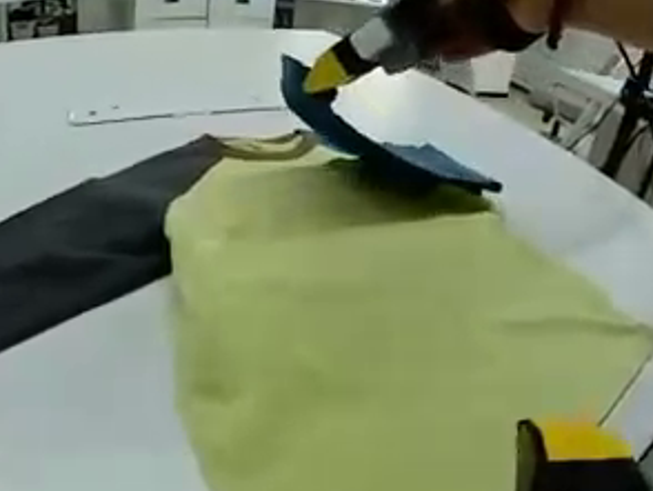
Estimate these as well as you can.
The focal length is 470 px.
<question>Please tell me the depth of pixel 387,336 as seen from the camera.</question>
<answer>296 millimetres.</answer>
<question>Please tell me the depth of pixel 405,76 as seen from the camera.</question>
<answer>930 millimetres.</answer>
<question>Please tell me the depth of pixel 294,265 as seen from the camera.</question>
<answer>335 millimetres.</answer>
<question>Please tell me the depth of pixel 276,201 as seen from the camera.</question>
<answer>401 millimetres.</answer>
<question>Please tell me the depth of pixel 207,467 as seen from the camera.</question>
<answer>198 millimetres.</answer>
<question>Please tell me the depth of pixel 45,487 as seen from the camera.</question>
<answer>163 millimetres.</answer>
